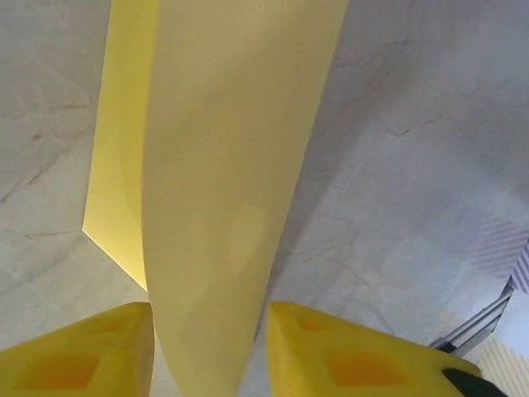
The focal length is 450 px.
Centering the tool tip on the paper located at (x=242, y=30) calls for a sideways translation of 1cm right.
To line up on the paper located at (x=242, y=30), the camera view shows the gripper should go up.
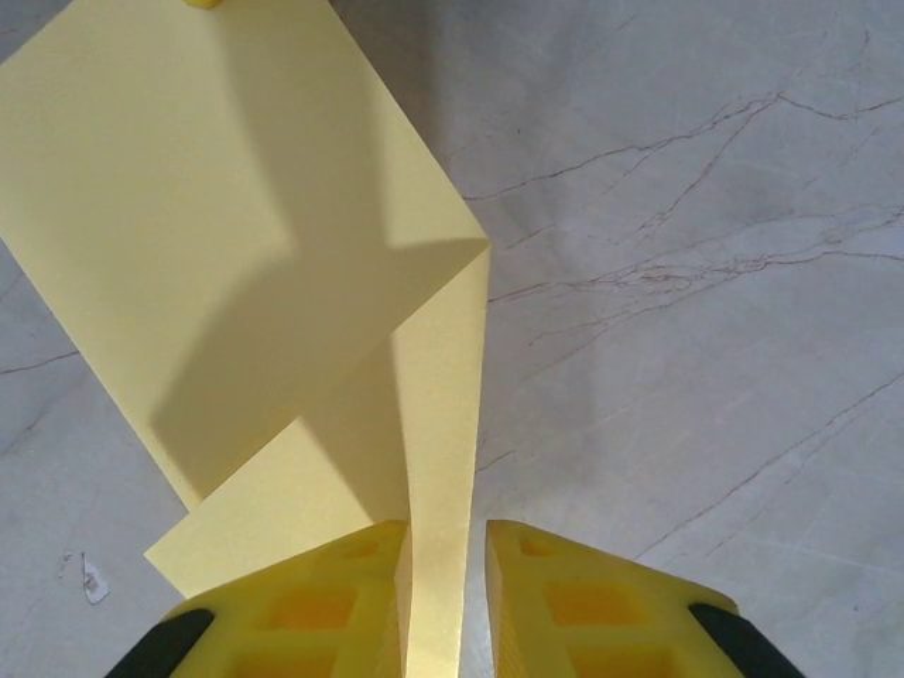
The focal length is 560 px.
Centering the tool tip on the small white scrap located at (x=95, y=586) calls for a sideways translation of 8cm left.
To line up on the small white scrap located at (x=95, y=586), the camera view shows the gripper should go down.
